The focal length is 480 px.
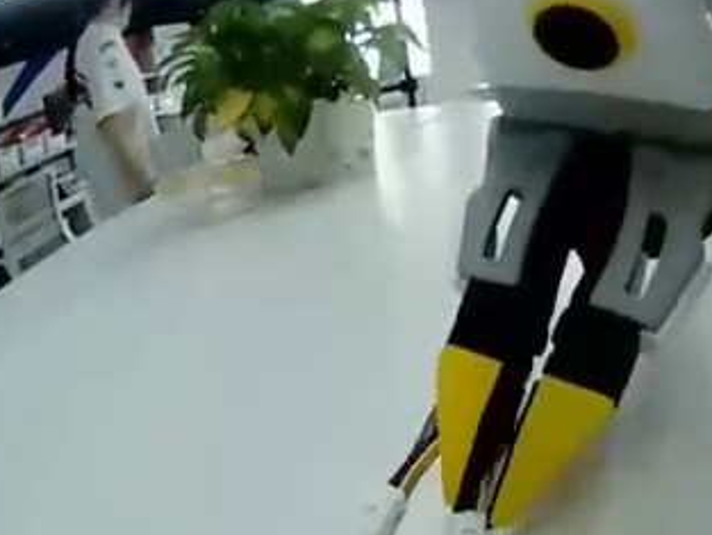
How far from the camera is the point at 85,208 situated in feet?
8.999

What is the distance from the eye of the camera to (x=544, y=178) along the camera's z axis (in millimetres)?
145

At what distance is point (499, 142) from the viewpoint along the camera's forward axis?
0.520 feet

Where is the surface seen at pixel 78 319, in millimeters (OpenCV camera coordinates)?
(-306, 40, 459)

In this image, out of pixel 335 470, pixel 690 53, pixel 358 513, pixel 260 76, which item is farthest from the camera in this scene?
pixel 260 76

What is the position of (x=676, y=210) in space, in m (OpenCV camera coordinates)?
(0.092, -0.021, 0.118)

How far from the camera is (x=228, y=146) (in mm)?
704

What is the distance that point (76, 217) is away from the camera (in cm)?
273.2

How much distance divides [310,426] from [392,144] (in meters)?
0.841

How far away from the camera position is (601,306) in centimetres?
12.1

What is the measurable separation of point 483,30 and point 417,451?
0.513 feet

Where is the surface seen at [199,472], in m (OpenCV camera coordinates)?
(-0.079, 0.091, 0.204)

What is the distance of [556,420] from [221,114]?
1.980 ft

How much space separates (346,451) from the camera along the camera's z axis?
19.5 centimetres

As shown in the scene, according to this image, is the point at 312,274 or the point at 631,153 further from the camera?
the point at 312,274

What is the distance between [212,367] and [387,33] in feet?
1.923

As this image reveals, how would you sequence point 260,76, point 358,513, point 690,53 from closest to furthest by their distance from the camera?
1. point 690,53
2. point 358,513
3. point 260,76

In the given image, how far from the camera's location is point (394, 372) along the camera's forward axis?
242mm

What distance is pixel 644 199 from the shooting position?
0.125 meters

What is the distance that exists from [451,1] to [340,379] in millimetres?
6052

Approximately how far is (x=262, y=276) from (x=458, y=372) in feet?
0.992

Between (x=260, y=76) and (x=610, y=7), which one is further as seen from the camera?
(x=260, y=76)

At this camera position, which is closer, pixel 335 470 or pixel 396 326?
pixel 335 470
